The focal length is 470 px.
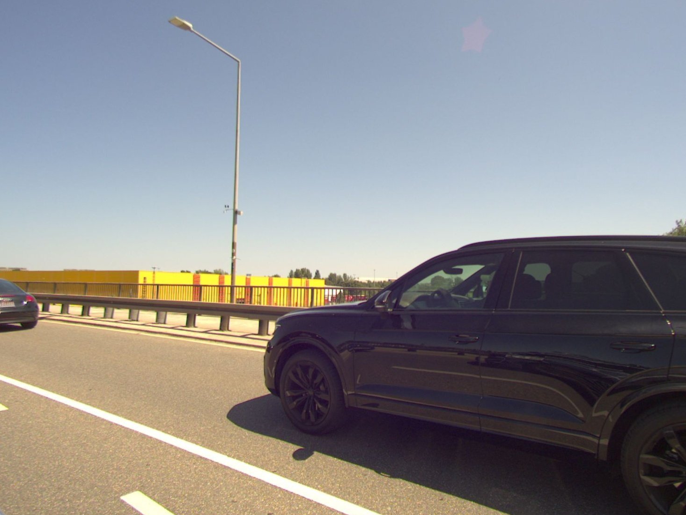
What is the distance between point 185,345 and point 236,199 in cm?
700

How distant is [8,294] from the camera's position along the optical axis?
12.2m

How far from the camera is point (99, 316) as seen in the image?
612 inches

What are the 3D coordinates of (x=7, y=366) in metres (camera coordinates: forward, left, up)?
(7.40, 5.30, -1.67)

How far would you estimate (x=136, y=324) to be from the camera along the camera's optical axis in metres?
12.8

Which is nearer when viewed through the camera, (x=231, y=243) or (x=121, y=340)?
(x=121, y=340)

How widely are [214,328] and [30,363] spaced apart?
4563 mm

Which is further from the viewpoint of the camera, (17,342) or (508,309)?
(17,342)

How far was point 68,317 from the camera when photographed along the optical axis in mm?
14811

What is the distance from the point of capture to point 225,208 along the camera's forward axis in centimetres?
1571

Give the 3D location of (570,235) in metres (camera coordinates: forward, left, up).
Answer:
(3.18, -1.55, 0.15)

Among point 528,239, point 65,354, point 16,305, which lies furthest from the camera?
point 16,305

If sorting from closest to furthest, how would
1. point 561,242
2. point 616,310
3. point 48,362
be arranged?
point 616,310 < point 561,242 < point 48,362

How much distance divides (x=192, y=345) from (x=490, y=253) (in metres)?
7.67

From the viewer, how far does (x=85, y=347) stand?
9.36m

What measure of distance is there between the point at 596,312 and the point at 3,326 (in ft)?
41.0

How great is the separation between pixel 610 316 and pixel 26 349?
33.4 ft

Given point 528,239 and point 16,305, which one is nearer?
point 528,239

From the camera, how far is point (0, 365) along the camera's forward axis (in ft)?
24.5

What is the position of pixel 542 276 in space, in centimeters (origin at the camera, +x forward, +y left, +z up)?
(356, -152, -14)

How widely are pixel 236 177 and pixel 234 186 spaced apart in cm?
31

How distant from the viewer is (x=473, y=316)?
331cm

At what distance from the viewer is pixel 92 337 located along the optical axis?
11.0 metres
